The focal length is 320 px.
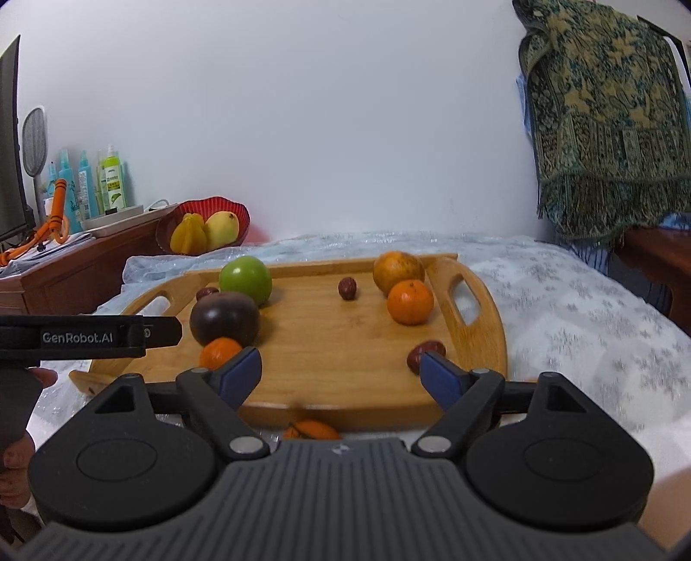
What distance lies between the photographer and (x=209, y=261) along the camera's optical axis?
21.01 inches

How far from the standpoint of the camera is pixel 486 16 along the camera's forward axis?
0.550m

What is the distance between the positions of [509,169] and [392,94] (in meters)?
0.336

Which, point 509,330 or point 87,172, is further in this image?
point 87,172

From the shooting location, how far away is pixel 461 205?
2.402 feet

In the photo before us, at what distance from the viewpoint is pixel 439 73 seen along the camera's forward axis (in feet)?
2.063

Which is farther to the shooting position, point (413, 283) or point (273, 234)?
point (273, 234)

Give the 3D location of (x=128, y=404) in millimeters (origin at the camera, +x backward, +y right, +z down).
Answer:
(-72, -61, 37)

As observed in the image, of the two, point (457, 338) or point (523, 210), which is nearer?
point (457, 338)

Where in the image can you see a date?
(415, 359)

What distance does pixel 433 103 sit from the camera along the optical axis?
2.159ft

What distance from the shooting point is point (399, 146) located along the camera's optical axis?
705mm

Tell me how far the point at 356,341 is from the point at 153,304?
275 millimetres

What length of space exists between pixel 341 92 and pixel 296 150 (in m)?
0.181

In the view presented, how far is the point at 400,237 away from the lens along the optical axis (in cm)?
60.8

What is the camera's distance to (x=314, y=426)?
0.553 feet

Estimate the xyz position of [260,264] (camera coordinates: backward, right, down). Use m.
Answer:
(-0.347, -0.090, -0.012)

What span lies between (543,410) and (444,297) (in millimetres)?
259
